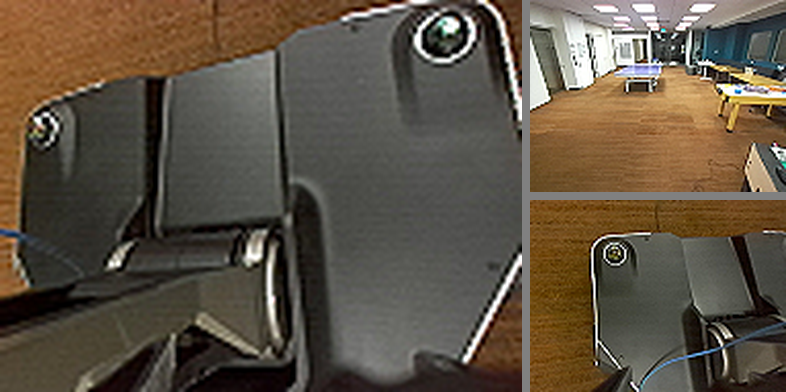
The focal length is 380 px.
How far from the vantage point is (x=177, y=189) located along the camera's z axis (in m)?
0.497

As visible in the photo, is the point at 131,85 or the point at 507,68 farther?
the point at 131,85

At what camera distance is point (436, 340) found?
35.7 centimetres

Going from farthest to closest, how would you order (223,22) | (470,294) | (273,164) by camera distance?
(223,22) > (273,164) > (470,294)

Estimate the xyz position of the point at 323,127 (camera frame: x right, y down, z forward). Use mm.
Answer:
(69, -77, 423)

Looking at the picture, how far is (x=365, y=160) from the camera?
40.5 centimetres

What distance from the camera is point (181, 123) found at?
1.697 feet

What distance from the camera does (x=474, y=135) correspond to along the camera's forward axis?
0.380 meters

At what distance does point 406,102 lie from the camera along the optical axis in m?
0.403

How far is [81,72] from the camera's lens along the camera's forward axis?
880 millimetres

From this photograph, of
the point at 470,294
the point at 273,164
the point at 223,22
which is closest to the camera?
the point at 470,294

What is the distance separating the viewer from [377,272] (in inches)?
15.06

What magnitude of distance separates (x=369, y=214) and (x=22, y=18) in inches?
41.34

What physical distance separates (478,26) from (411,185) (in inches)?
6.75

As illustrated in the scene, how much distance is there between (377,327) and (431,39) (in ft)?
0.957

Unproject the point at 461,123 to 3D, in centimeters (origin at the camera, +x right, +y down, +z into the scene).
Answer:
(19.7, -7.2, 38.5)

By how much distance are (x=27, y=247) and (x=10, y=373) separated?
18.68 inches

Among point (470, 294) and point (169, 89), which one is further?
point (169, 89)

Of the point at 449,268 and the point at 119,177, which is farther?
the point at 119,177

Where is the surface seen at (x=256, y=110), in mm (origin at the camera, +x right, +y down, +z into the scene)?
(-6, -110, 486)

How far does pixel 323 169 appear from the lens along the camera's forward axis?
16.31 inches

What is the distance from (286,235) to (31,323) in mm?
260

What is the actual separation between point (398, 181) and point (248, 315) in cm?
20.8
